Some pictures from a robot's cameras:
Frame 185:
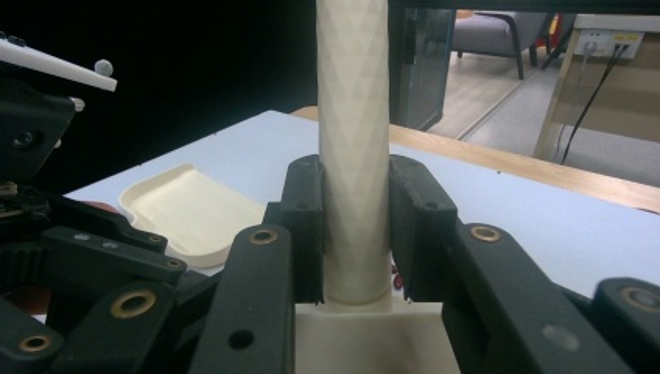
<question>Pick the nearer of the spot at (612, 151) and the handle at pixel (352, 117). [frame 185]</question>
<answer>That's the handle at pixel (352, 117).</answer>
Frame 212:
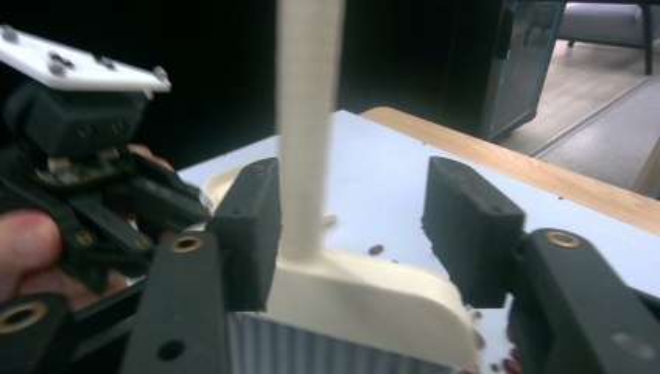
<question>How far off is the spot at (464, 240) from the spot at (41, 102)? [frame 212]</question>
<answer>My estimate is 186 mm.</answer>
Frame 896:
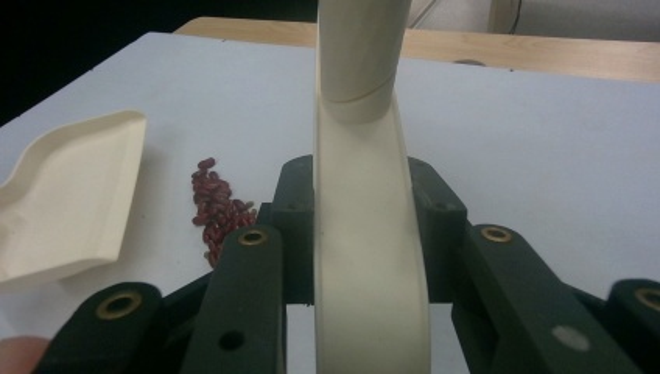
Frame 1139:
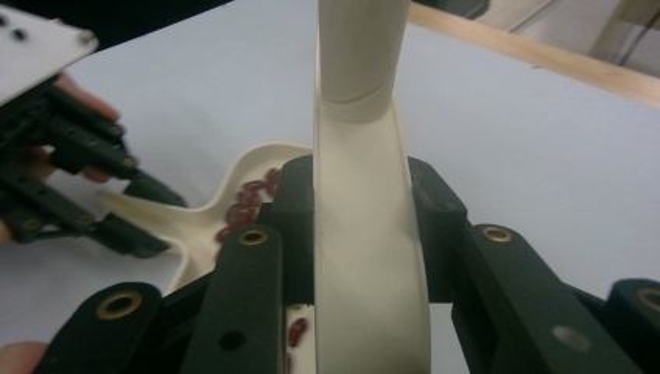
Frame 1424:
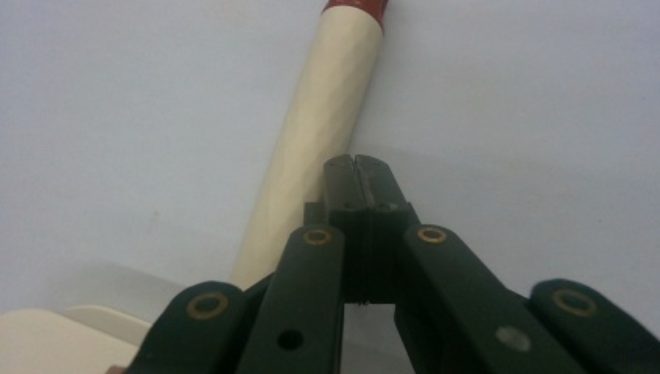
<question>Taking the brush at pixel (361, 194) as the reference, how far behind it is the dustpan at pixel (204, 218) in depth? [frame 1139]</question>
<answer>Around 141 mm deeper.</answer>
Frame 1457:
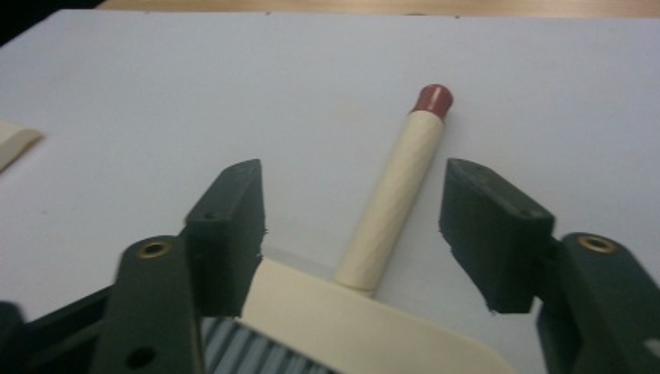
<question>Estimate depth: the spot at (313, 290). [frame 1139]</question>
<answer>Roughly 80 mm from the viewpoint.</answer>
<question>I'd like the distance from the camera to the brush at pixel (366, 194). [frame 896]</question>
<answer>Roughly 87 mm.</answer>
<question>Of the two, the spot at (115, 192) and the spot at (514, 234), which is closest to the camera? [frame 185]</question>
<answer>It's the spot at (514, 234).</answer>
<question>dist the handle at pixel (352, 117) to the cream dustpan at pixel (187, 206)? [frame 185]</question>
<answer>Best guess: 331 mm.</answer>
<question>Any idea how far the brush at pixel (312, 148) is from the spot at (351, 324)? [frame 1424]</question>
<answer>roughly 56 mm</answer>
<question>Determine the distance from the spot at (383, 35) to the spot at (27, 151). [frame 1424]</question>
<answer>It's about 155 mm.</answer>
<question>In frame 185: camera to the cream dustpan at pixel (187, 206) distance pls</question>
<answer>I'd estimate 376 mm.</answer>
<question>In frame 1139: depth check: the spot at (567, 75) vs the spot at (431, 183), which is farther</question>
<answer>I'd go with the spot at (567, 75).</answer>
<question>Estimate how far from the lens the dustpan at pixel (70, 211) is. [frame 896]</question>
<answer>275 mm, roughly.</answer>
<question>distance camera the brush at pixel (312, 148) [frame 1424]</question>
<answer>104 mm or so.</answer>
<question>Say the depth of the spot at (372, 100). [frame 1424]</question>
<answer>129 mm or so.</answer>
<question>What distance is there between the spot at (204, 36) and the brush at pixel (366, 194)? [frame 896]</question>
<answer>Approximately 606 mm.</answer>
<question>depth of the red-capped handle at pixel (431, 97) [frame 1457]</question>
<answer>Its depth is about 214 mm.</answer>
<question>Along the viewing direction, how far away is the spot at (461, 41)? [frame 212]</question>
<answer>The spot at (461, 41) sits about 1322 mm away.</answer>
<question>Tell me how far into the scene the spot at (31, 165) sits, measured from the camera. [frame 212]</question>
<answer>That's 163 mm.</answer>
